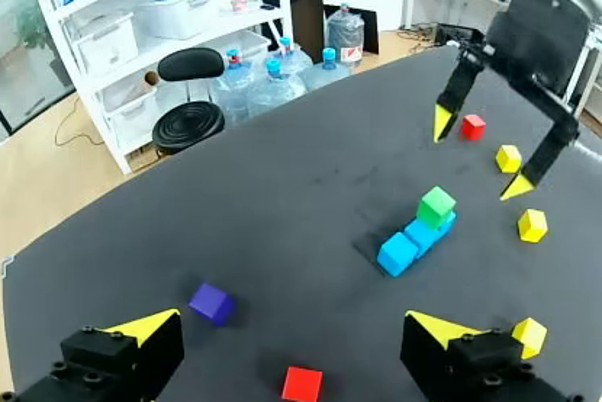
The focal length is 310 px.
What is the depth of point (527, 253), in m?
0.305
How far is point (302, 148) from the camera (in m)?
0.443
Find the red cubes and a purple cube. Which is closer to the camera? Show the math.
Red cubes: at (303, 386), depth ≈ 22.4 cm
Purple cube: at (212, 304), depth ≈ 27.8 cm
Depths: 22.4 < 27.8
Closer: red cubes
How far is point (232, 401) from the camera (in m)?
0.241
